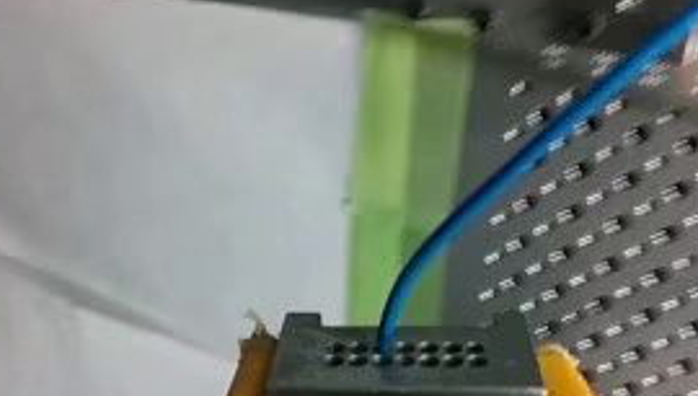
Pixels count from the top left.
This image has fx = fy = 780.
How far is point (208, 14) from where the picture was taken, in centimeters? ~38.5 cm.
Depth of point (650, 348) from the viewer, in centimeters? ~33.9 cm.
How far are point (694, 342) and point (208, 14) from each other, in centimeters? ~27.0 cm.
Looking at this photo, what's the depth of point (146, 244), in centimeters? ~45.0 cm.
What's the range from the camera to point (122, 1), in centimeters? ~40.5 cm.
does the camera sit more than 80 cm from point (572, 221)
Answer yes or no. No.
